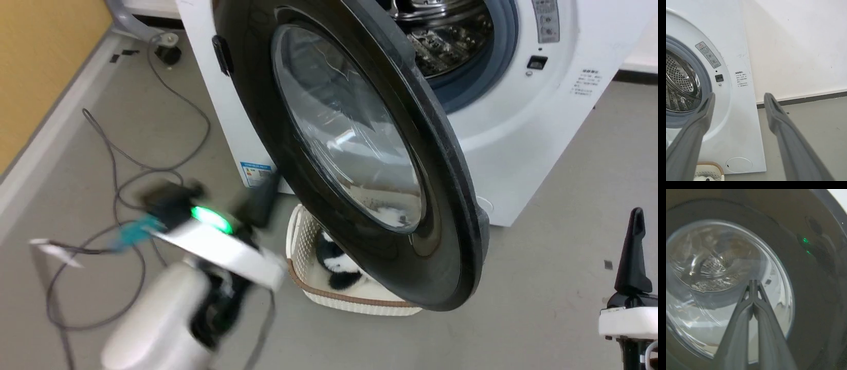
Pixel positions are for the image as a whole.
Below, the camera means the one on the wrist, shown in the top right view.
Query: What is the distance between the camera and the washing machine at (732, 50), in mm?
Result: 313
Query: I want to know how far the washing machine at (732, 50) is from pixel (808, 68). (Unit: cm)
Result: 68.4
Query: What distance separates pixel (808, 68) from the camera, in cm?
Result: 86.9
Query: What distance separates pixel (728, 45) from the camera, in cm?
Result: 30.7
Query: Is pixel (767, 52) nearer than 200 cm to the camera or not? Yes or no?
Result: Yes.
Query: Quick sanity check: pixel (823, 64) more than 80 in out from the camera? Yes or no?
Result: No.
